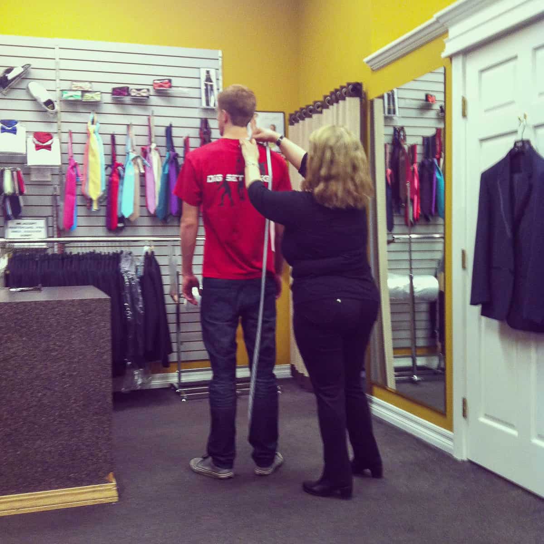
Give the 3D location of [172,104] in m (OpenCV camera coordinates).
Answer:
(-0.79, -1.33, 5.02)

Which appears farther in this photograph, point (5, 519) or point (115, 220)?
point (115, 220)

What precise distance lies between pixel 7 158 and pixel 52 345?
258cm

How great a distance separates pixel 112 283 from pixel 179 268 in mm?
755

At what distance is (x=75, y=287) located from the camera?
128 inches

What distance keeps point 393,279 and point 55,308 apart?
7.09ft

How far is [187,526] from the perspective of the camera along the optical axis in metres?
2.39

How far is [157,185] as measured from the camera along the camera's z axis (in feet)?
15.8

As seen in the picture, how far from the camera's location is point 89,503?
2602 millimetres

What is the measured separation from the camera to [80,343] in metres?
2.60

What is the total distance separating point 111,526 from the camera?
2.40m

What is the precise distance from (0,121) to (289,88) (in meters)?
2.32

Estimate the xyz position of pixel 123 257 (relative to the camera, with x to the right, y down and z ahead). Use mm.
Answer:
(-1059, -105, 4504)

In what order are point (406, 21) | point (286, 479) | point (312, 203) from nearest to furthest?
point (312, 203) → point (286, 479) → point (406, 21)

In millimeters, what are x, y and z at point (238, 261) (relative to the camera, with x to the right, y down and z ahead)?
(-147, -45, 2770)

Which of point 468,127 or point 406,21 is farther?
point 406,21

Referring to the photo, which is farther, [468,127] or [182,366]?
[182,366]

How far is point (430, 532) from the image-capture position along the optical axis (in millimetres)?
2311

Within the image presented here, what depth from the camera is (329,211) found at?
7.96 feet

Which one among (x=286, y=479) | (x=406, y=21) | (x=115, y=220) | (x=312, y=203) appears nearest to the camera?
(x=312, y=203)

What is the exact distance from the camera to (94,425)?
2623 mm

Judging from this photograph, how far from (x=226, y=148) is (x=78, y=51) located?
8.78 feet

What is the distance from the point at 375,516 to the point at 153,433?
1.69 m
